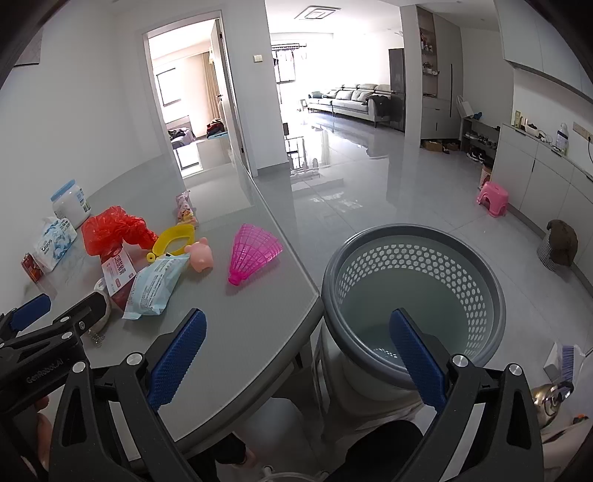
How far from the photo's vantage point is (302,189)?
2.092 m

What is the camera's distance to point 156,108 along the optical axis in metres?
1.569

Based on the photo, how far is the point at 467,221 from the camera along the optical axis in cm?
148.1

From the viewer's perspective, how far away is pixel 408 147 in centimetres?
285.8

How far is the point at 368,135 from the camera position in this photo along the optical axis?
3426 millimetres

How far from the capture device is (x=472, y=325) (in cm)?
26.9

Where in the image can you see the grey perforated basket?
[493, 297]

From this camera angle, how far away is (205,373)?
0.612 feet

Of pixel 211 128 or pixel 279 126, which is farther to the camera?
pixel 211 128

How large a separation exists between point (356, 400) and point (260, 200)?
446 millimetres

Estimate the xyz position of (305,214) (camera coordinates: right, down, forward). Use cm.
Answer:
(6.4, -30.3, 177.1)

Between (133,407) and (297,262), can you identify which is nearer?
(133,407)

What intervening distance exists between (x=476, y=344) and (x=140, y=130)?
2.545 metres

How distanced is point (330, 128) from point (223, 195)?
166.10 inches

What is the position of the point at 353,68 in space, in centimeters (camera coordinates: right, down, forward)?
(132.5, -444.5, 400.9)

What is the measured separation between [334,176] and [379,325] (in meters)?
2.060

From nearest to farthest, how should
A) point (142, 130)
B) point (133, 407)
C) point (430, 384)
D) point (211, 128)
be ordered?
point (133, 407), point (430, 384), point (142, 130), point (211, 128)

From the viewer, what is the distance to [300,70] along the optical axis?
496.6 centimetres
